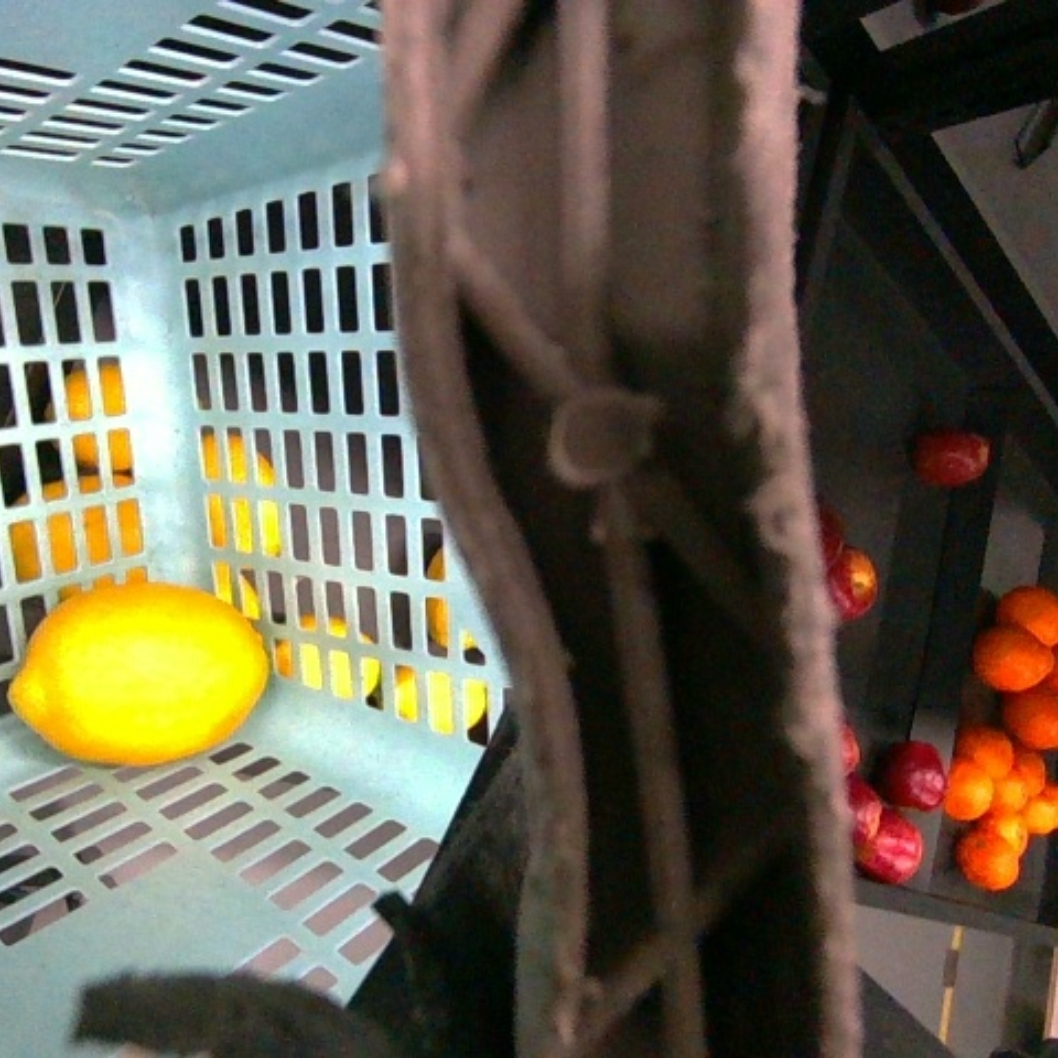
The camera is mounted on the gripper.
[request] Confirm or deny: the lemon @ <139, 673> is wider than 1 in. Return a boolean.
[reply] True
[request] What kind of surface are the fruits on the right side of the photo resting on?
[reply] They are resting on a dark, nearly black surface.
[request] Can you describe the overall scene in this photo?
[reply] A pale blue plastic basket on the left holds a bright yellow lemon, and more yellow and orange shapes show through its slots. A blurry, ribbed brownish gripper part runs down the middle of the view. On the right, red and orange fruits sit on a dark surface.
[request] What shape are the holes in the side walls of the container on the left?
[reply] They are rectangular slots arranged in rows.
